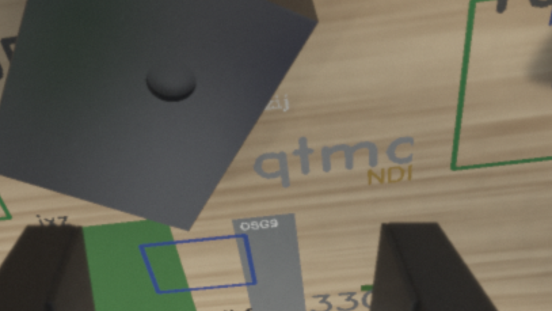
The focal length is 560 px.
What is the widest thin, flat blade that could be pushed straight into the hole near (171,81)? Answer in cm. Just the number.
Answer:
1.6
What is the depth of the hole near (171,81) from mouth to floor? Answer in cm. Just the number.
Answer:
0.3
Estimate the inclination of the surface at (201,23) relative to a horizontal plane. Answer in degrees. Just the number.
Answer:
0
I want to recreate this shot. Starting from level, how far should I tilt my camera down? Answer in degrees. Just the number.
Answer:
48
